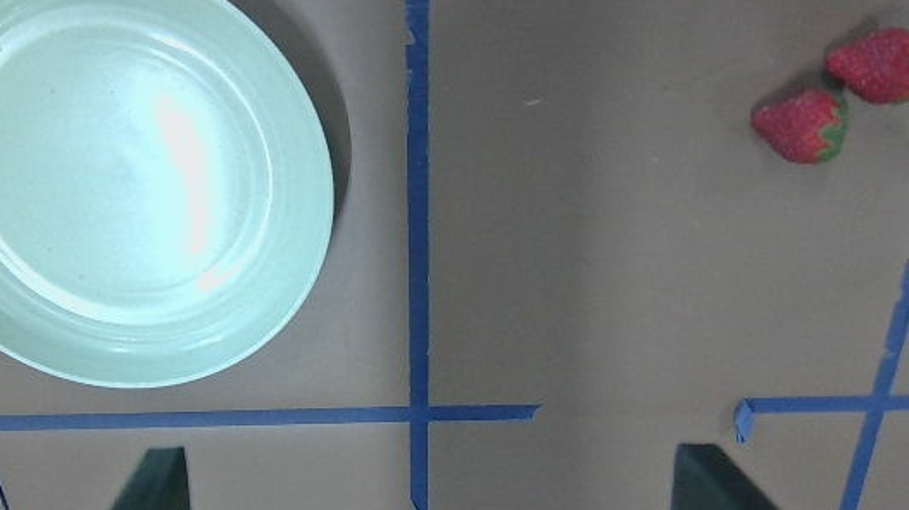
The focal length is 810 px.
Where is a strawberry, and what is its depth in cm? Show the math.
Pixel: (802, 126)
Opposite edges: (799, 93), (799, 162)
Size in pixels = 162 − 93 = 69 px
Real size ≈ 2.9 cm
Distance from the camera = focal length × real size / size in pixels = 810 × 2.9 / 69 = 34.0 cm
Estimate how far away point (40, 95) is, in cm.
34.9
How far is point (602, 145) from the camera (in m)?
0.361
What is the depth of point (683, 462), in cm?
13.9
